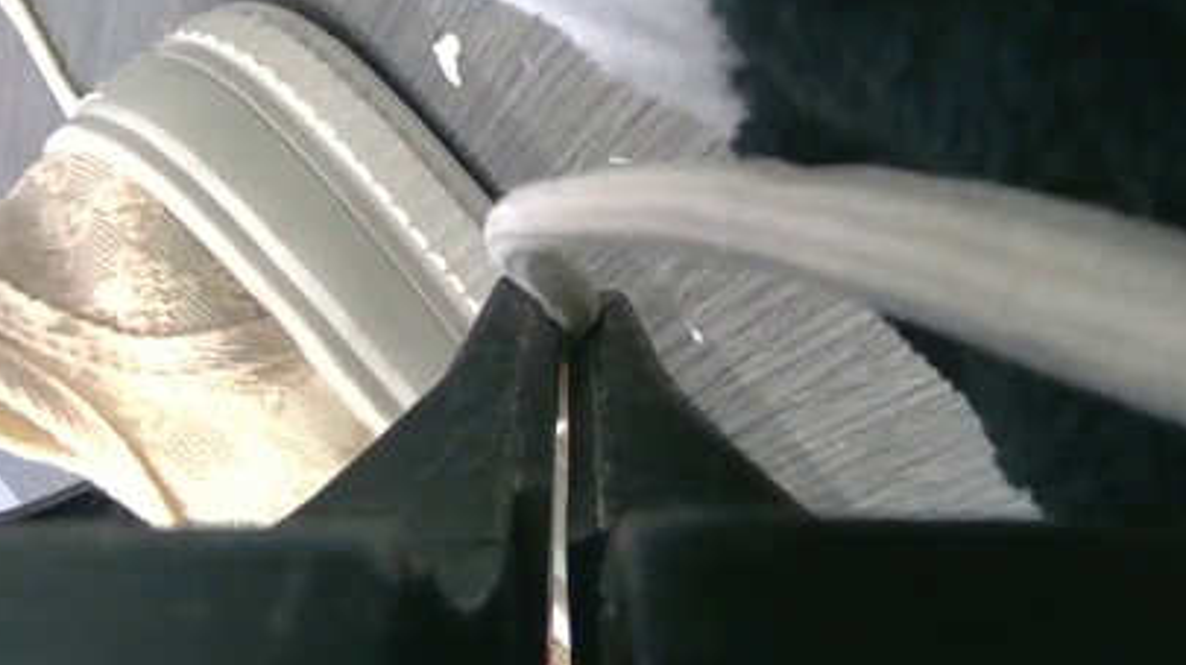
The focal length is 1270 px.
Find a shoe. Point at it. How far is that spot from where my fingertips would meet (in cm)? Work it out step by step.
Where the fingertips would meet: at (567, 322), depth ≈ 14.9 cm
Shoe: at (191, 314), depth ≈ 20.4 cm
Ahead = object depth − fingertip depth = 20.4 − 14.9 = 5.5 cm
Right of the fingertips ≈ -6.2 cm
Down from the fingertips ≈ 0.6 cm
Total distance = √(ahead² + right² + down²) = √(5.5² + (-6.2)² + 0.6²) = 8.3 cm
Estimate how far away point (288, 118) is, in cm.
22.1
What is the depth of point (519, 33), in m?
0.20
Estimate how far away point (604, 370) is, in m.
0.11
